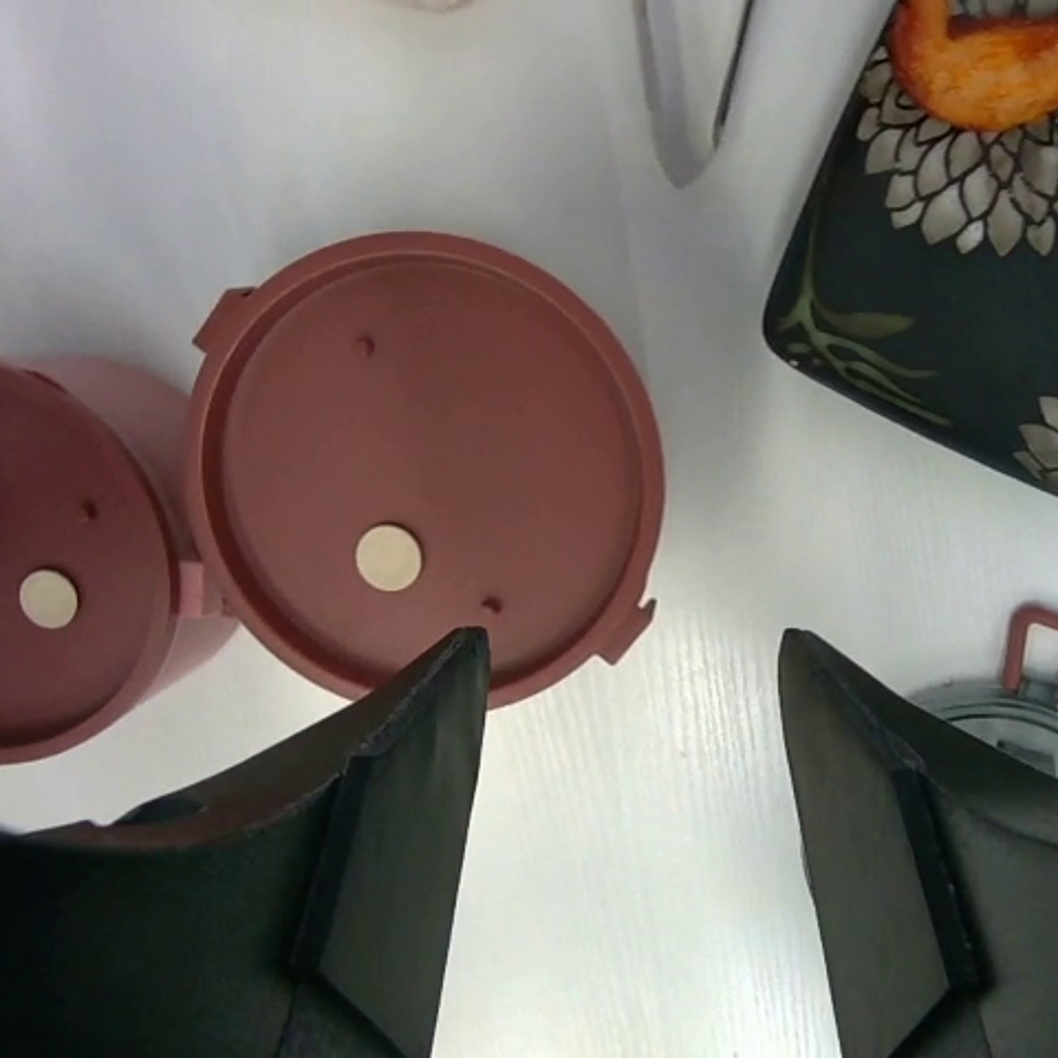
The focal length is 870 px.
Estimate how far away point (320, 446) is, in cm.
26.4
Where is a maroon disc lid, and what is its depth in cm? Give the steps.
Location: (424, 461)
Edge pixels: (190, 453), (661, 480)
Apparent size = sqrt((661 - 190)**2 + (480 - 453)**2) = 472 px
True size ~ 14.1 cm
Distance = focal length * true size / apparent size = 870 * 14.1 / 472 = 26.0 cm
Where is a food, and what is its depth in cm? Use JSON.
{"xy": [992, 76], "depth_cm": 29.4}
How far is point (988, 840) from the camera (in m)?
0.063
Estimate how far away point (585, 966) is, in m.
0.401
